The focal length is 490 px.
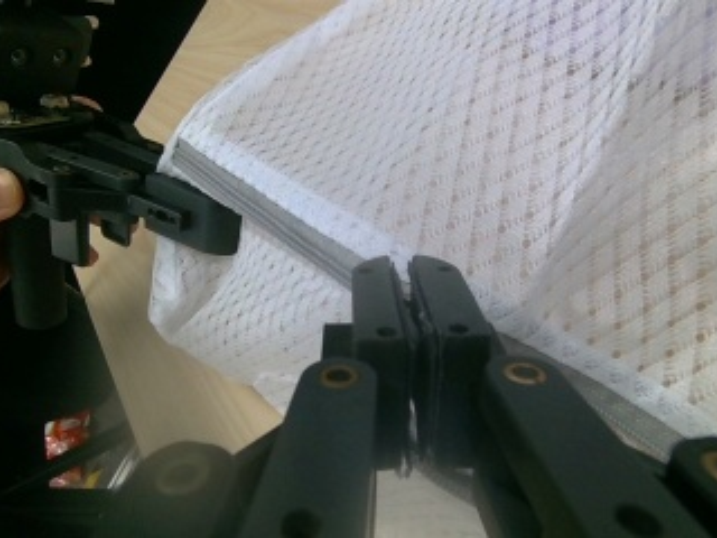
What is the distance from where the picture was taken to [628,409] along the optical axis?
0.10m

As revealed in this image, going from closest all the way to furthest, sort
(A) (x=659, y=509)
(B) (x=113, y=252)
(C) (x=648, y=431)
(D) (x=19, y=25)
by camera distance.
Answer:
1. (A) (x=659, y=509)
2. (C) (x=648, y=431)
3. (D) (x=19, y=25)
4. (B) (x=113, y=252)

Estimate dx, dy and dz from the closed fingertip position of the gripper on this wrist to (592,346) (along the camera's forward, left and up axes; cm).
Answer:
(0.6, -4.9, -1.3)

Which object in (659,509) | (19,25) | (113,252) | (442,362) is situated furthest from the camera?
(113,252)

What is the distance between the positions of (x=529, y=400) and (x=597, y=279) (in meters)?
0.09

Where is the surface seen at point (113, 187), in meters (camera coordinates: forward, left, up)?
(0.160, 0.081, 0.027)

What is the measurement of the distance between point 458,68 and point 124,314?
0.27 m

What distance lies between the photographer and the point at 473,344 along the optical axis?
75 mm

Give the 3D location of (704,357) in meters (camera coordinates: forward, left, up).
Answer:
(0.115, -0.082, -0.021)

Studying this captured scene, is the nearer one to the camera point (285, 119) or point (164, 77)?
point (285, 119)

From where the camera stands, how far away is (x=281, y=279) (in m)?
0.17

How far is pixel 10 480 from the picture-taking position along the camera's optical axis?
53.20 inches

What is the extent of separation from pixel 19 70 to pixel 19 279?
0.292ft

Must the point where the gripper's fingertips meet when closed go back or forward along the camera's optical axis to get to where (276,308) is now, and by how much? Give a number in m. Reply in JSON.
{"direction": "forward", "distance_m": 0.056}

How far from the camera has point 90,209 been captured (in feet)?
0.53

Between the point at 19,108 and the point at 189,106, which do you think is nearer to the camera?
the point at 19,108

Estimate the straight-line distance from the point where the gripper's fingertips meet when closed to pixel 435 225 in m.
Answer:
0.06

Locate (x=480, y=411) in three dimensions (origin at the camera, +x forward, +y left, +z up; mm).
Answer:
(74, -19, -22)

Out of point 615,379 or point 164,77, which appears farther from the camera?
point 164,77

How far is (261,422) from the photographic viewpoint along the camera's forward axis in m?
0.21

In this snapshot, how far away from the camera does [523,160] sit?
0.530 feet

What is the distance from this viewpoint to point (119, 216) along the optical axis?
17.6 cm

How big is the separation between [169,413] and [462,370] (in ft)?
0.74

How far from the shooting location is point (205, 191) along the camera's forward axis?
162 mm

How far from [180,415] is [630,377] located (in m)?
0.22

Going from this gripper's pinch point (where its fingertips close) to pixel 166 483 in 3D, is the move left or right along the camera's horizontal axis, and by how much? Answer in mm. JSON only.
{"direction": "left", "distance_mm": 30}

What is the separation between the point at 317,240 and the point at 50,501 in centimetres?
163.4
